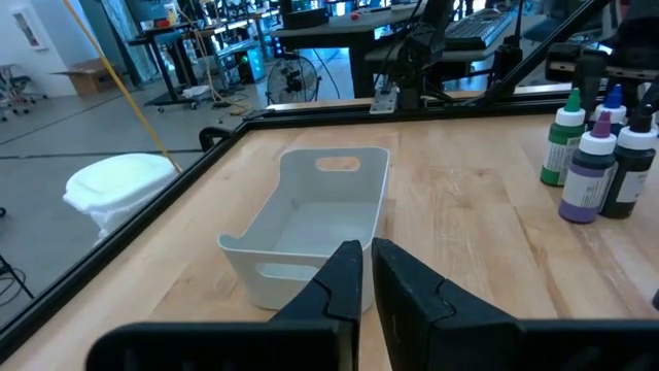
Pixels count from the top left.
Q: Does point (120, 235) appear closer to the camera than point (46, 253) in this picture?
A: Yes.
Q: Does point (78, 53) appear closer to the camera than point (523, 275) in this picture?
A: No.
Q: Does point (31, 65) appear closer to the camera than point (180, 224) in this picture?
A: No.
Q: need distance point (31, 65) to point (180, 224)
(Unit: m)
A: Around 6.00 m.
